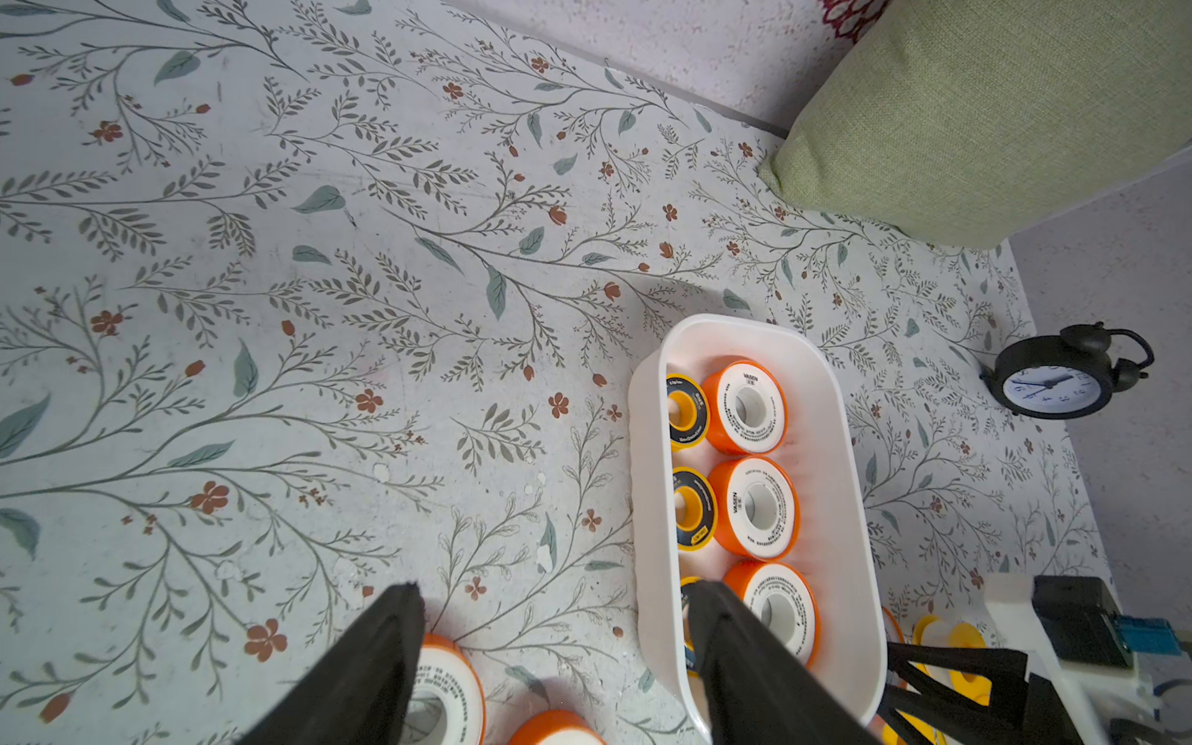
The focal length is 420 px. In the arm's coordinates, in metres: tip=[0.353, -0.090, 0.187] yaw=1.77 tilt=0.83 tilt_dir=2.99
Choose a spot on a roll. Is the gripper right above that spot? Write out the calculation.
Roll: at (751, 485)
Going straight down, the gripper lands at: (465, 541)
Gap right in the image ~ 0.208 m
Gap up in the image ~ 0.031 m
Image right, in the arm's axes = (cos(yaw), sin(yaw)) = (cos(1.77), sin(1.77)) = (-0.198, 0.980)
Image up, in the arm's axes = (-sin(yaw), cos(yaw)) = (-0.980, -0.198)
Move = gap right * image right + gap up * image up = 0.208 * (-0.198, 0.980) + 0.031 * (-0.980, -0.198) = (-0.072, 0.198) m
Goal = tip + move = (0.353, -0.090) + (-0.072, 0.198) = (0.281, 0.108) m
Length of the move = sqrt((-0.072)**2 + 0.198**2) = 0.211 m
Lined up (within 0.02 m)? 0.211 >= 0.02, so no
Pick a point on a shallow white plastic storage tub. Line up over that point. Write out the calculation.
Shallow white plastic storage tub: at (709, 339)
Going straight down, the gripper lands at: (465, 541)
Gap right in the image ~ 0.167 m
Gap up in the image ~ 0.130 m
Image right, in the arm's axes = (cos(yaw), sin(yaw)) = (cos(1.77), sin(1.77)) = (-0.198, 0.980)
Image up, in the arm's axes = (-sin(yaw), cos(yaw)) = (-0.980, -0.198)
Move = gap right * image right + gap up * image up = 0.167 * (-0.198, 0.980) + 0.130 * (-0.980, -0.198) = (-0.160, 0.138) m
Goal = tip + move = (0.353, -0.090) + (-0.160, 0.138) = (0.193, 0.048) m
Length of the move = sqrt((-0.160)**2 + 0.138**2) = 0.211 m
Lined up before the move (within 0.02 m)? 0.211 >= 0.02, so no
